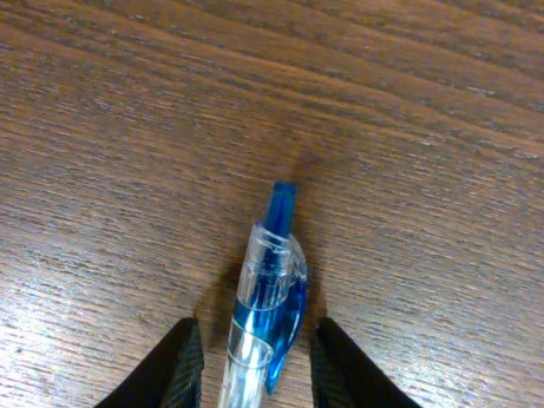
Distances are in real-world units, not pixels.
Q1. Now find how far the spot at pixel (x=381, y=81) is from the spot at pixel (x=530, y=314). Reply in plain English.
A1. The actual distance between the spot at pixel (x=530, y=314) and the spot at pixel (x=381, y=81) is close to 6.8 cm.

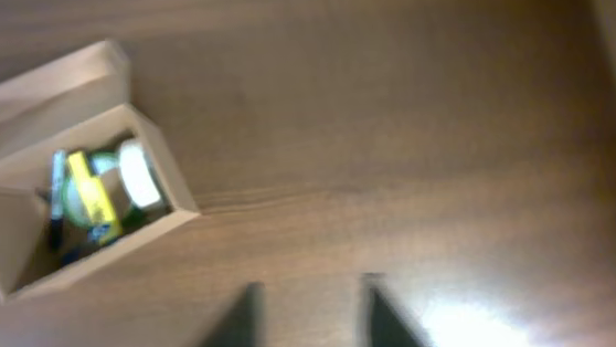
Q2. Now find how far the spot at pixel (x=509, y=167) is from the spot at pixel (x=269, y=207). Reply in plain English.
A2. The actual distance between the spot at pixel (x=269, y=207) and the spot at pixel (x=509, y=167) is close to 34.9 cm.

